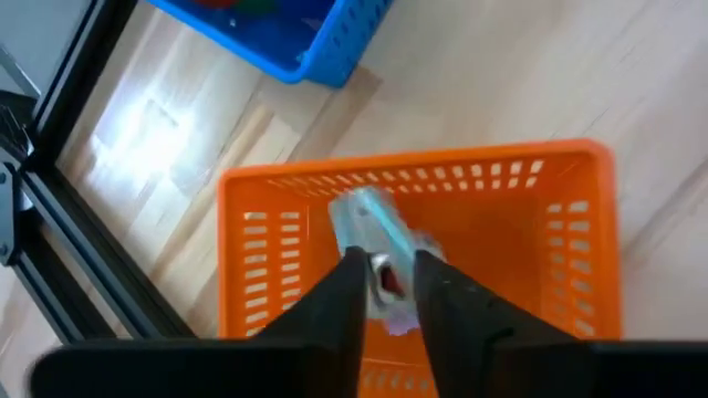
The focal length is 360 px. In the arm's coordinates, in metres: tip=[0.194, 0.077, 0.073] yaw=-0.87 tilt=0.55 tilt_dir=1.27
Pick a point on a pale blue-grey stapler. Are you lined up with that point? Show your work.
Pale blue-grey stapler: pixel (371, 221)
Where the gripper would land: (399, 262)
Offset right in the image ≈ -0.013 m
Offset up in the image ≈ 0.015 m
Image right, in the arm's axes = (cos(yaw), sin(yaw)) = (cos(-0.87), sin(-0.87)) = (0.645, -0.764)
Image up, in the arm's axes = (-sin(yaw), cos(yaw)) = (0.764, 0.645)
Move = offset right · image right + offset up · image up = -0.013 · (0.645, -0.764) + 0.015 · (0.764, 0.645) = (0.003, 0.020) m
Goal = tip + move = (0.194, 0.077) + (0.003, 0.020) = (0.197, 0.097) m
Distance to move = √(0.003² + 0.020²) = 0.02022 m
Lined up (within 0.02 m)? 0.02022 ≥ 0.02, so no
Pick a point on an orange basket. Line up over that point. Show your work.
Orange basket: pixel (420, 176)
Where the gripper would land: (399, 262)
Offset right in the image ≈ 0.004 m
Offset up in the image ≈ 0.034 m
Image right, in the arm's axes = (cos(yaw), sin(yaw)) = (cos(-0.87), sin(-0.87)) = (0.645, -0.764)
Image up, in the arm's axes = (-sin(yaw), cos(yaw)) = (0.764, 0.645)
Move = offset right · image right + offset up · image up = 0.004 · (0.645, -0.764) + 0.034 · (0.764, 0.645) = (0.029, 0.019) m
Goal = tip + move = (0.194, 0.077) + (0.029, 0.019) = (0.223, 0.096) m
Distance to move = √(0.029² + 0.019²) = 0.035 m
Lined up before the move (within 0.02 m)? 0.035 ≥ 0.02, so no
